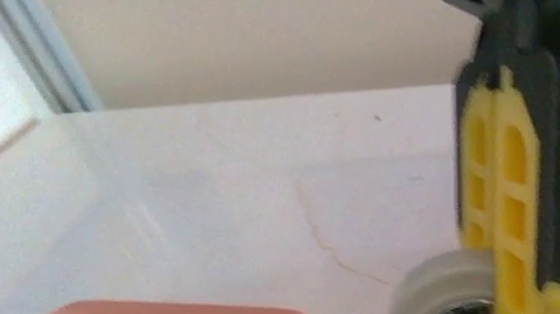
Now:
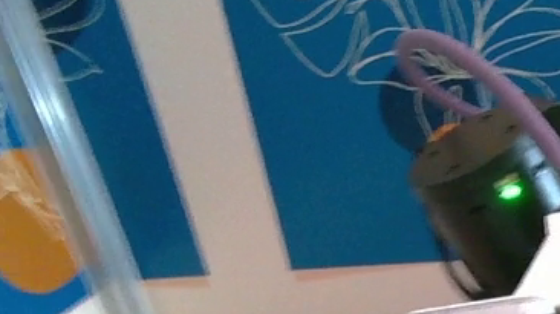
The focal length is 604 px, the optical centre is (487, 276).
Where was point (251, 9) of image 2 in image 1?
out of view
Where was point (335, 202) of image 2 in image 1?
out of view
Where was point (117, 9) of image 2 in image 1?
out of view
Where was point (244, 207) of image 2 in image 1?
out of view
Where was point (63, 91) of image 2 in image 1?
out of view
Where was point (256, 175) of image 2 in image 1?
out of view
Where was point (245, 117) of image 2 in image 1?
out of view
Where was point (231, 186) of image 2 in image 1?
out of view
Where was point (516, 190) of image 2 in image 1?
out of view
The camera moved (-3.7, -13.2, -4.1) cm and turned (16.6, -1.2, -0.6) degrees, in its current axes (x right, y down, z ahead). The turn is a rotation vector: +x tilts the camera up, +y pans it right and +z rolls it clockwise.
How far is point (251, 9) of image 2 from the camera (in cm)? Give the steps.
Same point in image 1: out of view, so can't triangulate
Estimated depth ≈ 62.8 cm
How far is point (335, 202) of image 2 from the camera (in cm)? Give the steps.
Same point in image 1: out of view, so can't triangulate
Estimated depth ≈ 71.3 cm
